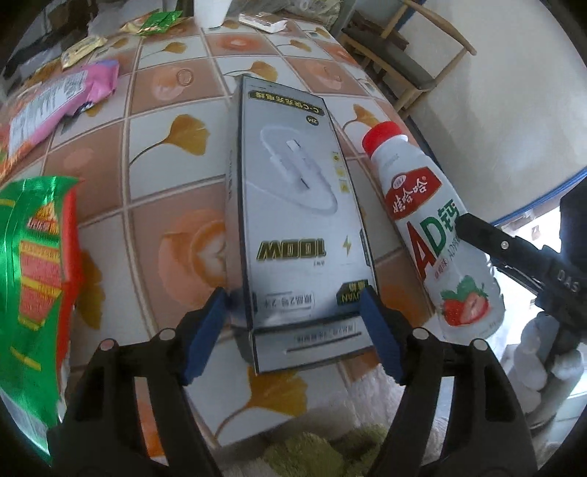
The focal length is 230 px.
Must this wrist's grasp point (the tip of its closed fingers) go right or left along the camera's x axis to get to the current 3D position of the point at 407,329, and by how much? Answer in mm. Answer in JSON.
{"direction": "right", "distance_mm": 44}

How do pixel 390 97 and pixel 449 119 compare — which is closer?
pixel 449 119

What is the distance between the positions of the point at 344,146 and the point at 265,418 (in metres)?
0.226

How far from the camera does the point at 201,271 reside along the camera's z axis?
0.124 meters

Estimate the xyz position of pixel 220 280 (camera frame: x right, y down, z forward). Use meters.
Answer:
(-0.044, 0.027, 0.126)

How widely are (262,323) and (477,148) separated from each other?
134.9 cm

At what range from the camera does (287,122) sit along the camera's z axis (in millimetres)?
146

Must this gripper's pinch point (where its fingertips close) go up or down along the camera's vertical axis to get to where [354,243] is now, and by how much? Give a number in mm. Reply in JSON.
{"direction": "up", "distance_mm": 29}

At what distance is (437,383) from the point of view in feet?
0.151

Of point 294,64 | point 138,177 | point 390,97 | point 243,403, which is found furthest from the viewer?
point 390,97

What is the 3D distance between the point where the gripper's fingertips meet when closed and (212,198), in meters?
0.080

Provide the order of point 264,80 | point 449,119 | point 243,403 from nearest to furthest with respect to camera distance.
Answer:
point 243,403, point 264,80, point 449,119

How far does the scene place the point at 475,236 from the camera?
114 mm

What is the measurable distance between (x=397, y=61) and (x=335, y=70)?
647mm

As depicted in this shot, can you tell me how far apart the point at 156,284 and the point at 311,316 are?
91 millimetres

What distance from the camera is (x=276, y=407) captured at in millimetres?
106

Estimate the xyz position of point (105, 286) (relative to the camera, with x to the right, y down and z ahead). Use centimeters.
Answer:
(-11.7, 3.3, 10.0)

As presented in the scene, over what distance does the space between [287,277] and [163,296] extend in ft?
0.242

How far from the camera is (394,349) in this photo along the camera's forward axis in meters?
0.069

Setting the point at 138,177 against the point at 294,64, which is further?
the point at 294,64

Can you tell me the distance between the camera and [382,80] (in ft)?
4.232

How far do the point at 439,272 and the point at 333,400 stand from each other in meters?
0.121

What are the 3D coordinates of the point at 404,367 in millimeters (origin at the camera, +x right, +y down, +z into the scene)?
(37, 45, 60)

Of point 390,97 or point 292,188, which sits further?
point 390,97

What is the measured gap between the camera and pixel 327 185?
0.140m

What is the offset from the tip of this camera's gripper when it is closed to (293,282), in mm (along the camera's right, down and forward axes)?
(0, -10, -18)

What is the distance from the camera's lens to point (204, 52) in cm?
20.4
